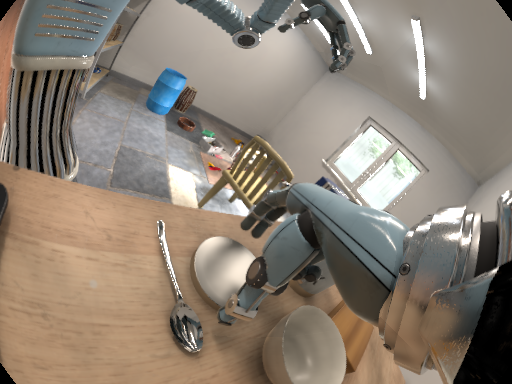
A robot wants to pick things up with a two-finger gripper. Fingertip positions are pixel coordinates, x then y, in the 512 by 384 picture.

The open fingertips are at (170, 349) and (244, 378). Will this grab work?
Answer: No

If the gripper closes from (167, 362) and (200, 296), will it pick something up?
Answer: No

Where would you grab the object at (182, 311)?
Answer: [[159, 292], [186, 290]]

